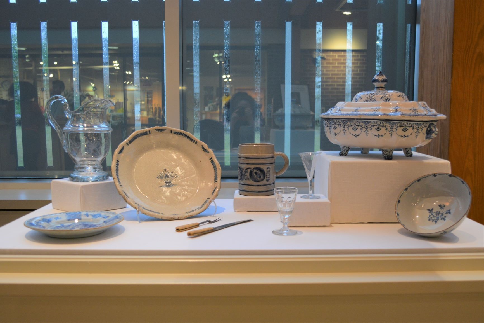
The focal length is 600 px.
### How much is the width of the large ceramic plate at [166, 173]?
0.31 m

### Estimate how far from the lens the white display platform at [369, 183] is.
1.59 m

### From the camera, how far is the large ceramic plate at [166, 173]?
1.70 m

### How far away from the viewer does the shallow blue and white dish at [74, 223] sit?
1.51 m

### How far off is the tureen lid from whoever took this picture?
1.58 m

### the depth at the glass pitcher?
1.70 m

